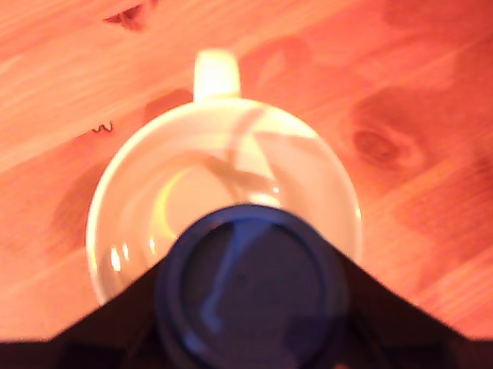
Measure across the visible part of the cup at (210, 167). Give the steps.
True size ≈ 7.3 cm
Edges: (98, 185), (330, 148)
Apparent size = √((330 - 98)² + (185 - 148)²) = 235 px
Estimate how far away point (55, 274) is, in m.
0.212
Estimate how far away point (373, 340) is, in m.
0.077
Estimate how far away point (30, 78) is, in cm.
22.9
